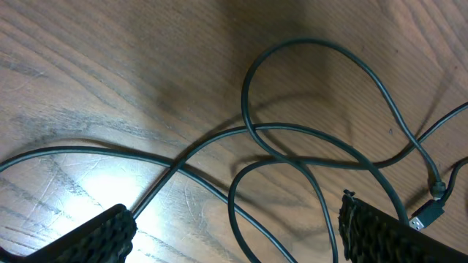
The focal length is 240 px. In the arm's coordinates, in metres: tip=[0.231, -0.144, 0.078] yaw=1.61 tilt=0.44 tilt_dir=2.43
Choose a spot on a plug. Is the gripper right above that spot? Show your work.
Plug: pixel (429, 211)
Where the gripper would land: (198, 160)
Offset right in the picture ~ 0.237 m
Offset up in the picture ~ -0.068 m
Picture right, in the arm's axes = (cos(yaw), sin(yaw)) = (cos(1.61), sin(1.61)) = (-0.039, 0.999)
Picture up, in the arm's axes = (-sin(yaw), cos(yaw)) = (-0.999, -0.039)
Move = offset right * picture right + offset up * picture up = 0.237 * (-0.039, 0.999) + (-0.068) * (-0.999, -0.039) = (0.059, 0.239) m
Goal = tip + move = (0.231, -0.144) + (0.059, 0.239) = (0.290, 0.095) m
Distance to move = sqrt(0.059**2 + 0.239**2) = 0.246 m
Lined up (within 0.02 m)? 0.246 >= 0.02, so no
